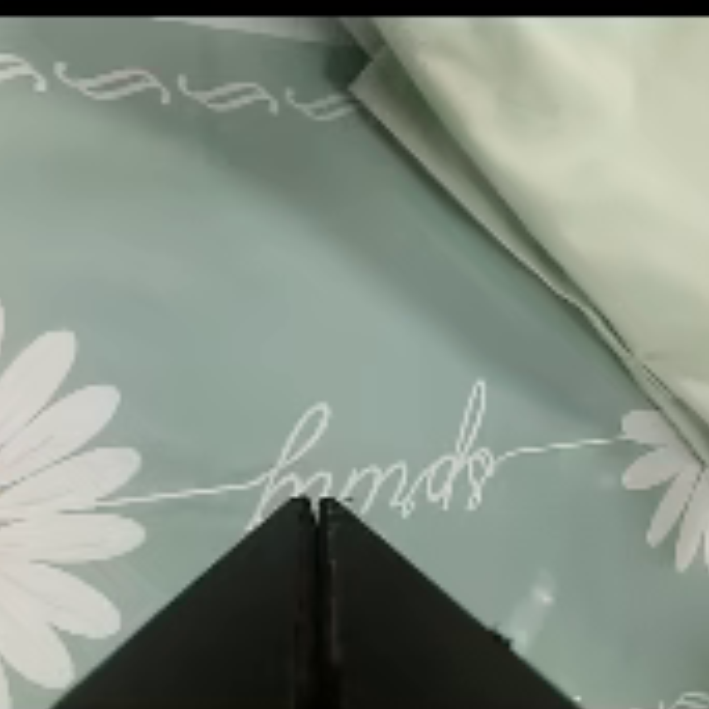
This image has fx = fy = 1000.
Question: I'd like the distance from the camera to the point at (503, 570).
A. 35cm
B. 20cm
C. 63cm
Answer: A

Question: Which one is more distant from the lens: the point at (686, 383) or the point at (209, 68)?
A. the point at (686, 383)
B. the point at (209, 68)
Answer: A

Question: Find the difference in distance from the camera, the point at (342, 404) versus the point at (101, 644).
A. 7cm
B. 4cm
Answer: B

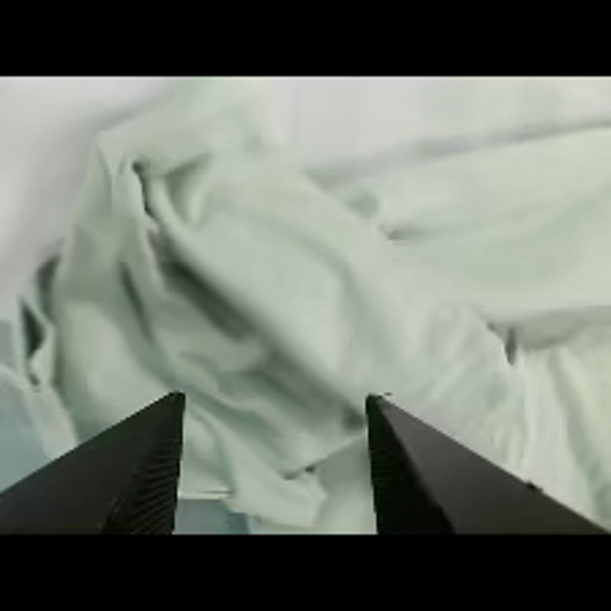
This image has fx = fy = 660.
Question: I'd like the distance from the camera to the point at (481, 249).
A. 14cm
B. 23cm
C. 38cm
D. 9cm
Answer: C

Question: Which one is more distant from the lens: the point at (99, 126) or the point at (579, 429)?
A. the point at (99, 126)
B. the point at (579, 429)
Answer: B

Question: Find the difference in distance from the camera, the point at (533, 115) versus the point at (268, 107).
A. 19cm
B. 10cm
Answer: B

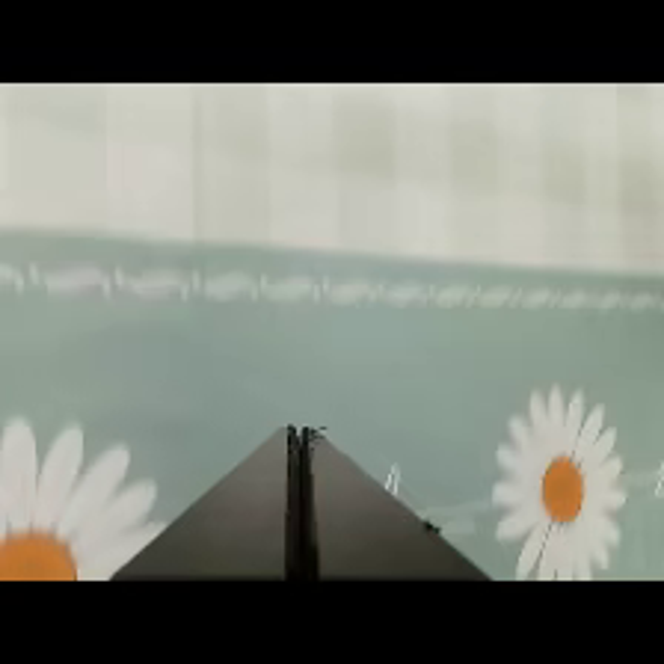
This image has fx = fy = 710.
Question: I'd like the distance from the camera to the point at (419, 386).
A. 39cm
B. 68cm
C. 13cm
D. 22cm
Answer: A

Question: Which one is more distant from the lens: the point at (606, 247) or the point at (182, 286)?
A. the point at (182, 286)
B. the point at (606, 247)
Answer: B

